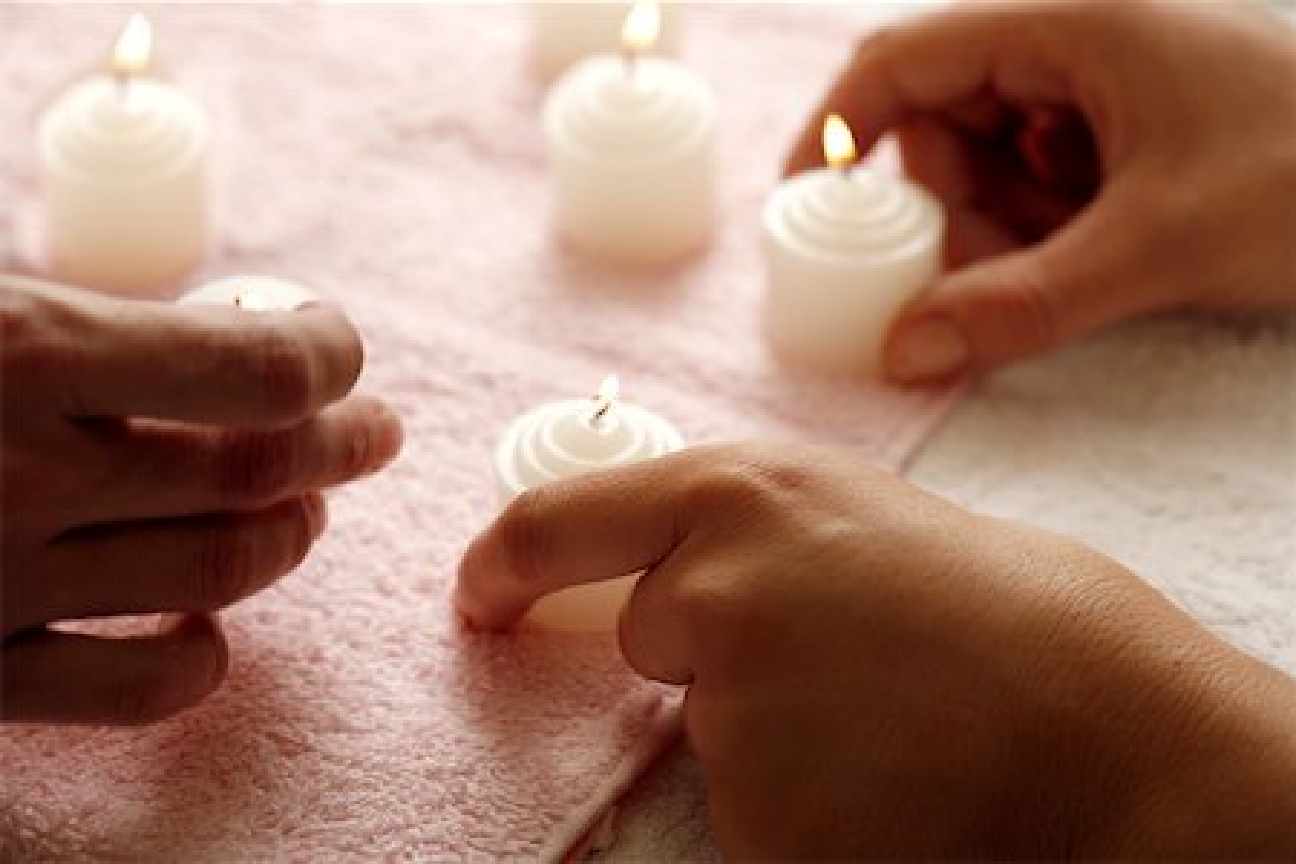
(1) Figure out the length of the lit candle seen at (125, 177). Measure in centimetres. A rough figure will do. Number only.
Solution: 6
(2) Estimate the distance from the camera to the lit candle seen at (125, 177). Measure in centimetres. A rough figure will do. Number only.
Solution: 66
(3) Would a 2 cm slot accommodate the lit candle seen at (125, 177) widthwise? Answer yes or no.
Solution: No
